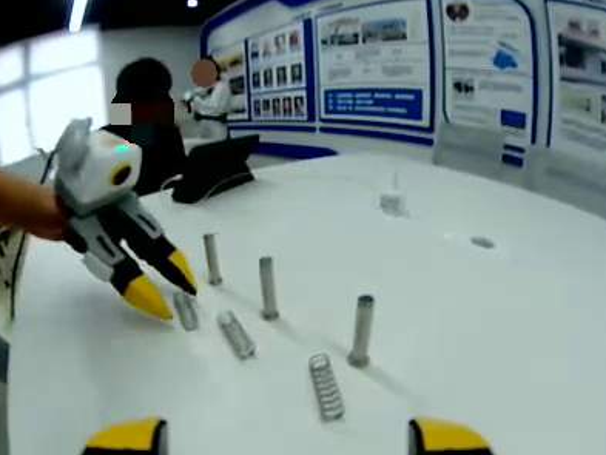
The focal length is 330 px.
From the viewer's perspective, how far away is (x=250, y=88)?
3634 mm

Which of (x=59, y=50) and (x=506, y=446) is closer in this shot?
(x=506, y=446)

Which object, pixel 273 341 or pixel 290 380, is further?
pixel 273 341

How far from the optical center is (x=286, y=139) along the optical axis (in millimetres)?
3422

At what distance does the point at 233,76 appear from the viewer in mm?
3831

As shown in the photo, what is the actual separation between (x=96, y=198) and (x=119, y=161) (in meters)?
0.040

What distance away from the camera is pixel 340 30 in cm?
245.8

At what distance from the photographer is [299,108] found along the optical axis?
10.258 ft

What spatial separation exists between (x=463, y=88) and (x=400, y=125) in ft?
2.016

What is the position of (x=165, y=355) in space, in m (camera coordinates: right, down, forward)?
(-0.113, 0.103, 0.235)

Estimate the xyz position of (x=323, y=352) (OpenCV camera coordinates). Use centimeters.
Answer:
(1.6, 9.7, 24.1)

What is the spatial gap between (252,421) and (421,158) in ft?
7.865

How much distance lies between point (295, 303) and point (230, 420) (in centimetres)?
14.5

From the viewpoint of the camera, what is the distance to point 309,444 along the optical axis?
0.161m

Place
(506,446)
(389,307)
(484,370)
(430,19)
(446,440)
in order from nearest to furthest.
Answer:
(446,440) → (506,446) → (484,370) → (389,307) → (430,19)

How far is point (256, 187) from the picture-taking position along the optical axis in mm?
751

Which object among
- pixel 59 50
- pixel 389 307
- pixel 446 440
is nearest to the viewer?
pixel 446 440

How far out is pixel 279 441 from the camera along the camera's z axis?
6.45 inches

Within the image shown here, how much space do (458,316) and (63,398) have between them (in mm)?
356

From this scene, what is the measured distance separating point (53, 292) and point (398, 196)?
54.2 cm

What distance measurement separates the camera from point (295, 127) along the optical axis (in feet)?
10.703

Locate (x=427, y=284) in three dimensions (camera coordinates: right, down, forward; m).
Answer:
(0.137, 0.059, 0.333)

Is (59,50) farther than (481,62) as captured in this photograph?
Yes
